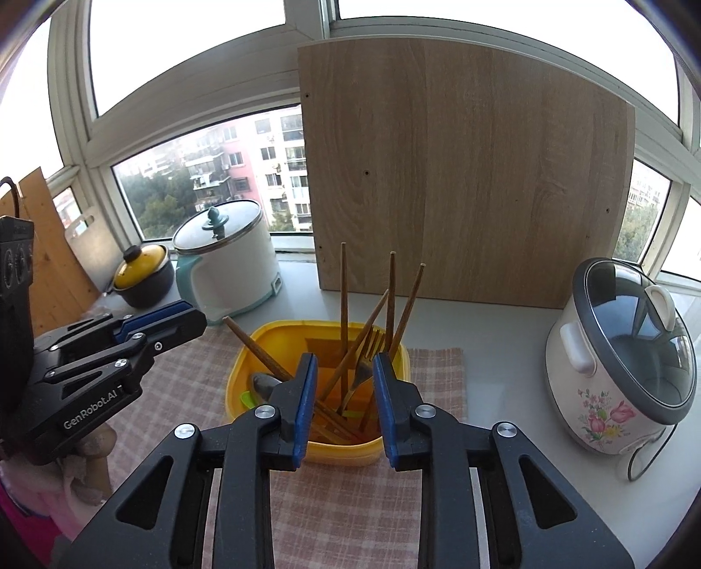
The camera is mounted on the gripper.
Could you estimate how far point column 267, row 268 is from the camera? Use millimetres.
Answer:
449 mm
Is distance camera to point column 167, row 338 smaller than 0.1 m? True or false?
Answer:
false
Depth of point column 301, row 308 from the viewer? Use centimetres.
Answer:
45.8 cm
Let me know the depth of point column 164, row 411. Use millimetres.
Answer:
314 mm
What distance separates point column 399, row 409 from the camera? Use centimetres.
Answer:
8.2 cm
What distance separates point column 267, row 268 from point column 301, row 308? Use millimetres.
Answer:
92 mm
